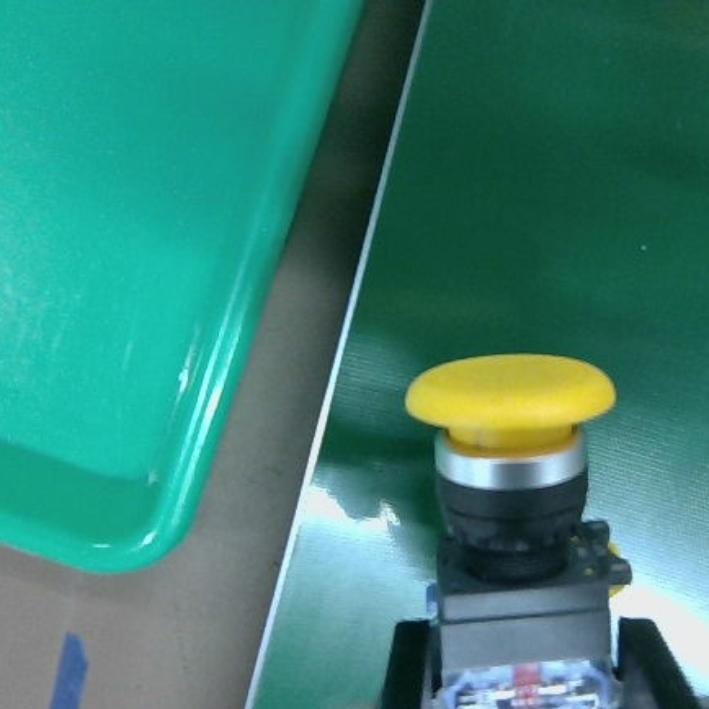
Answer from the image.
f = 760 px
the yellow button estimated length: 3.9 centimetres
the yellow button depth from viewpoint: 13.7 centimetres
